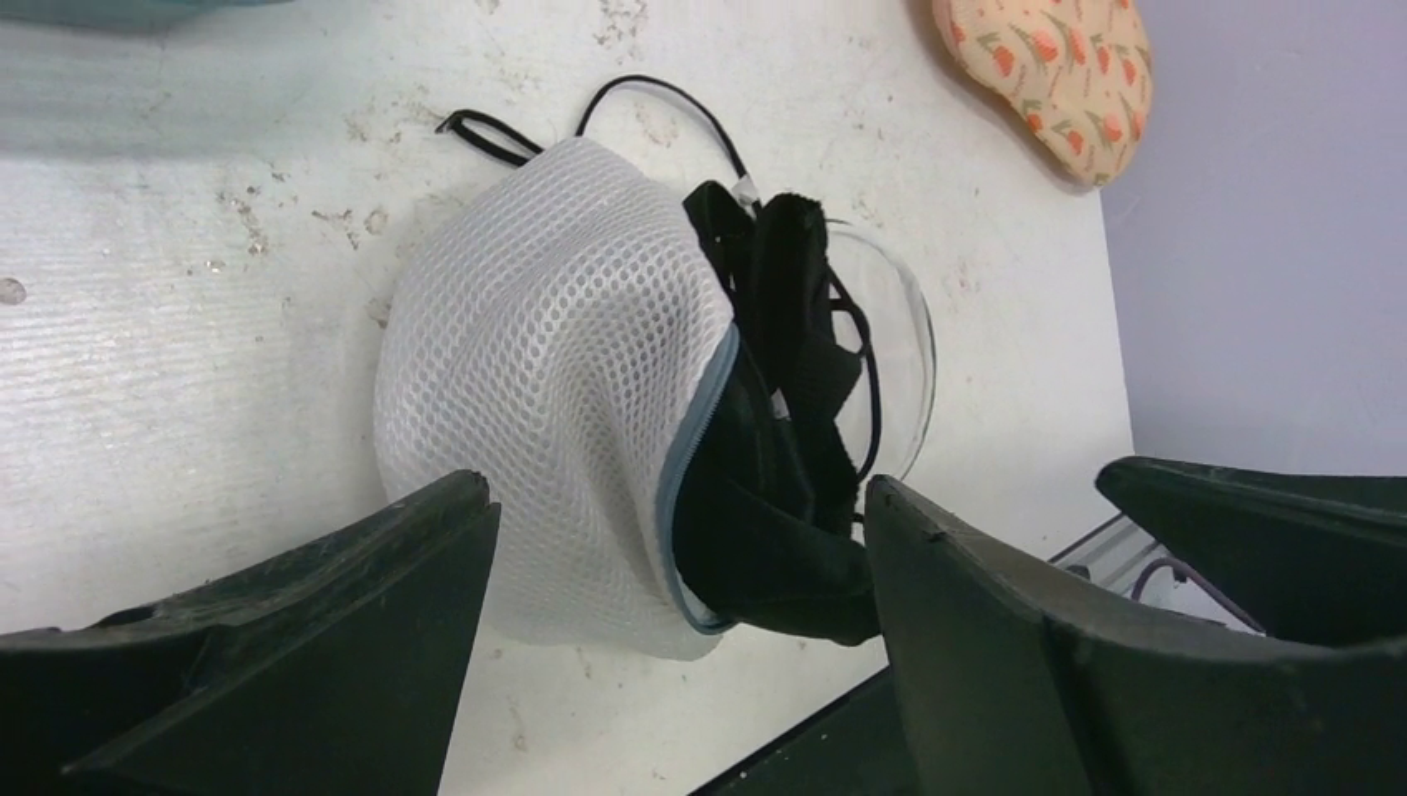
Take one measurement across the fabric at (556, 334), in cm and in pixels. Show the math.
Actual span: about 17.1 cm
Endpoints: (538, 642), (568, 142)
Span in pixels = sqrt((568 - 538)^2 + (642 - 142)^2) = 501 px
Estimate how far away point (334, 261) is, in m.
0.24
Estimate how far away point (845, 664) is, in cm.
39.6
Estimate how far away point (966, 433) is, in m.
0.48
